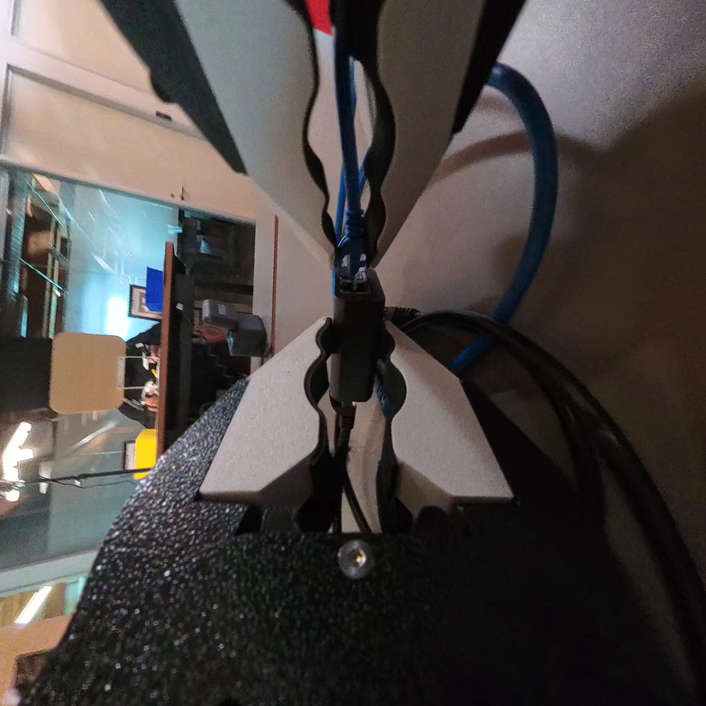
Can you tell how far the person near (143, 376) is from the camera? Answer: 142.3 cm
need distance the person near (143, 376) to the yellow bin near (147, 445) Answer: 43.6 cm
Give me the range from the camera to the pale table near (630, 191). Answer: 8.4 cm
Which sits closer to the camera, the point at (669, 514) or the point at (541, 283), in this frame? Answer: The point at (669, 514)
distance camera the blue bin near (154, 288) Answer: 165.7 cm
